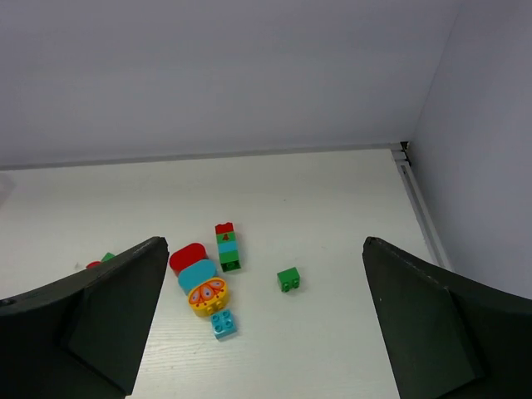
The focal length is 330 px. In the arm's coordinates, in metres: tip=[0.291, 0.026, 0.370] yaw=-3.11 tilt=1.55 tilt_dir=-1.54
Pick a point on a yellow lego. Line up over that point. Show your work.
Yellow lego: pixel (209, 297)
Going straight down, the gripper lands at: (281, 390)
Error right in the picture ~ -0.103 m
Error up in the picture ~ 0.119 m
Picture right, in the arm's axes = (cos(yaw), sin(yaw)) = (cos(-3.11), sin(-3.11)) = (-1.000, -0.032)
Picture up, in the arm's axes = (-sin(yaw), cos(yaw)) = (0.032, -1.000)
Move = error right * picture right + error up * picture up = -0.103 * (-1.000, -0.032) + 0.119 * (0.032, -1.000) = (0.107, -0.116) m
Goal = tip + move = (0.291, 0.026) + (0.107, -0.116) = (0.398, -0.090) m
Length of the move = sqrt(0.107**2 + (-0.116)**2) = 0.158 m
Lined up already (within 0.02 m)? 0.158 >= 0.02, so no
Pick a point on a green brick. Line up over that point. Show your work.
Green brick: pixel (288, 278)
Going straight down, the gripper lands at: (281, 390)
Error right in the picture ~ 0.017 m
Error up in the picture ~ 0.150 m
Picture right, in the arm's axes = (cos(yaw), sin(yaw)) = (cos(-3.11), sin(-3.11)) = (-1.000, -0.032)
Picture up, in the arm's axes = (-sin(yaw), cos(yaw)) = (0.032, -1.000)
Move = error right * picture right + error up * picture up = 0.017 * (-1.000, -0.032) + 0.150 * (0.032, -1.000) = (-0.012, -0.151) m
Goal = tip + move = (0.291, 0.026) + (-0.012, -0.151) = (0.279, -0.125) m
Length of the move = sqrt((-0.012)**2 + (-0.151)**2) = 0.151 m
Lined up already (within 0.02 m)? 0.151 >= 0.02, so no
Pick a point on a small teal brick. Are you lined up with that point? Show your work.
Small teal brick: pixel (224, 327)
Going straight down, the gripper lands at: (281, 390)
Error right in the picture ~ -0.080 m
Error up in the picture ~ 0.079 m
Picture right, in the arm's axes = (cos(yaw), sin(yaw)) = (cos(-3.11), sin(-3.11)) = (-1.000, -0.032)
Picture up, in the arm's axes = (-sin(yaw), cos(yaw)) = (0.032, -1.000)
Move = error right * picture right + error up * picture up = -0.080 * (-1.000, -0.032) + 0.079 * (0.032, -1.000) = (0.083, -0.076) m
Goal = tip + move = (0.291, 0.026) + (0.083, -0.076) = (0.374, -0.050) m
Length of the move = sqrt(0.083**2 + (-0.076)**2) = 0.113 m
Lined up (within 0.02 m)? 0.113 >= 0.02, so no
